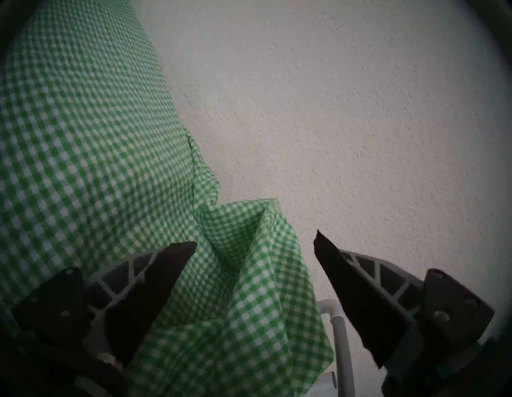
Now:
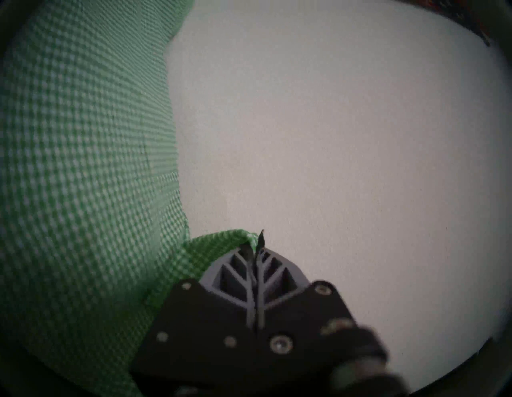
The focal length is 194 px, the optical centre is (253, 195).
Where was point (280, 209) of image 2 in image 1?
[299, 94]
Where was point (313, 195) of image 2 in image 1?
[332, 65]
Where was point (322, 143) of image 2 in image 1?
[322, 8]
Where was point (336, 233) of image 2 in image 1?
[373, 101]
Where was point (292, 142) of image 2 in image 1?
[287, 16]
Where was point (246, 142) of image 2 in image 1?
[235, 35]
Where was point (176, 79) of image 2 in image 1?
[144, 14]
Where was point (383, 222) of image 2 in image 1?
[421, 77]
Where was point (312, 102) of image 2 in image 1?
out of view
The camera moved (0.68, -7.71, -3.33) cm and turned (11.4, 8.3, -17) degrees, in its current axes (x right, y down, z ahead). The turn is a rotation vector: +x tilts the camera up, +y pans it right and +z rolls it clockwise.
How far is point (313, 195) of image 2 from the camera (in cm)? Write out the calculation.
In image 1: (332, 65)
Lens distortion: too large to triangulate
Estimated depth ~ 27.4 cm
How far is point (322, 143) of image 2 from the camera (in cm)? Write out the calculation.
In image 1: (322, 8)
Lens distortion: too large to triangulate
Estimated depth ~ 27.7 cm
